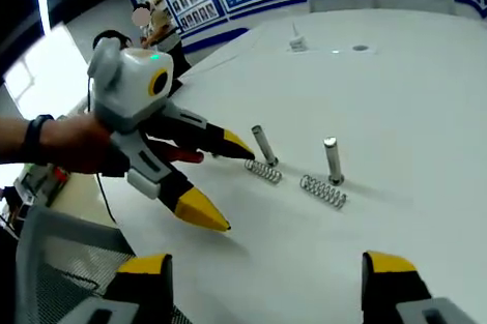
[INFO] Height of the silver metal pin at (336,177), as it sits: 6 cm.
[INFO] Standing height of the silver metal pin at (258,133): 6 cm.
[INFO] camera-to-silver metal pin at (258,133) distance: 24 cm.
